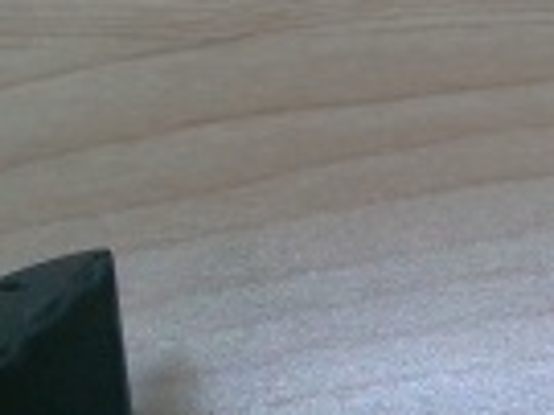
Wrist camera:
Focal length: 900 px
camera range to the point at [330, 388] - 12.0cm
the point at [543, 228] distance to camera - 12.7cm
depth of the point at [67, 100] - 15.2cm
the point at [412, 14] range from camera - 15.2cm
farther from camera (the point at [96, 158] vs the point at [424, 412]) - the point at [96, 158]
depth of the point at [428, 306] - 12.4cm
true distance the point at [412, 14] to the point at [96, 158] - 5.7cm
